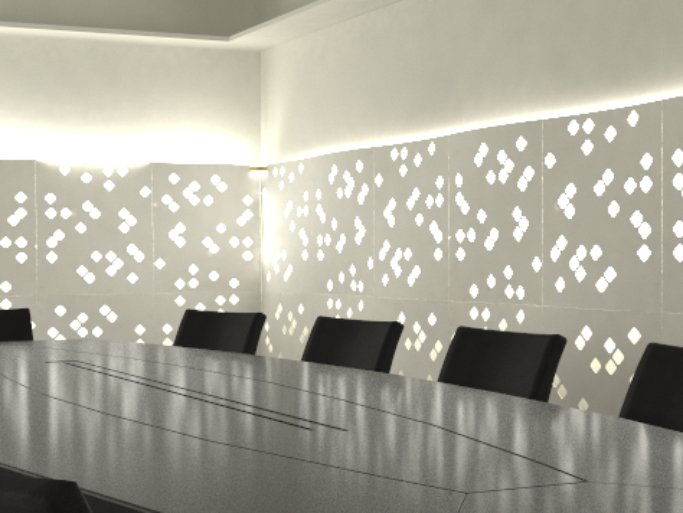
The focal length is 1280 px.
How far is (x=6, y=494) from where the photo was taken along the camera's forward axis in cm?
105

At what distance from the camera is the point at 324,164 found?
235 inches

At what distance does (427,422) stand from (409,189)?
10.6 ft

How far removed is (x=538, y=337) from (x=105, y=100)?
3.87m

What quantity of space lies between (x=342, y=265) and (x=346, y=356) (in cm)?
217

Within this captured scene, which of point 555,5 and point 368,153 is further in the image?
point 368,153

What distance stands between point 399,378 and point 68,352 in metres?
1.24

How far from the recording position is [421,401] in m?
2.49

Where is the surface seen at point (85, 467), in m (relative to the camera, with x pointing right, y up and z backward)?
(-0.35, -0.29, -1.70)

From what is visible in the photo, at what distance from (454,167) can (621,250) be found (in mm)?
1029

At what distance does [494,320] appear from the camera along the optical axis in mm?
4827

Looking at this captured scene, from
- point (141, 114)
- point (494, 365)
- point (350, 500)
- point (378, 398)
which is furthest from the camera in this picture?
point (141, 114)

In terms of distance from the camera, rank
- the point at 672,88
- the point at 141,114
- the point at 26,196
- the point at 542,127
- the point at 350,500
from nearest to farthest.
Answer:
the point at 350,500 → the point at 672,88 → the point at 542,127 → the point at 26,196 → the point at 141,114

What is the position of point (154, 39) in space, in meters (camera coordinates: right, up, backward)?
(-0.93, 1.08, -6.36)

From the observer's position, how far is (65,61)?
6300mm

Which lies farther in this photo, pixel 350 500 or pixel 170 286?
pixel 170 286

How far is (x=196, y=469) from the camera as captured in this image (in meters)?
1.69

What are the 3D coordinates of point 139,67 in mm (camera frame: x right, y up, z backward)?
(-1031, 963, -6481)

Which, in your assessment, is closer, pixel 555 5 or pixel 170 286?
pixel 555 5

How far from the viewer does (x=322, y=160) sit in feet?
19.7

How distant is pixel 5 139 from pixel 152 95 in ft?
2.62

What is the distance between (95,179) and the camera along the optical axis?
6.24 metres

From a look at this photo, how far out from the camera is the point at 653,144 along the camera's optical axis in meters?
4.05
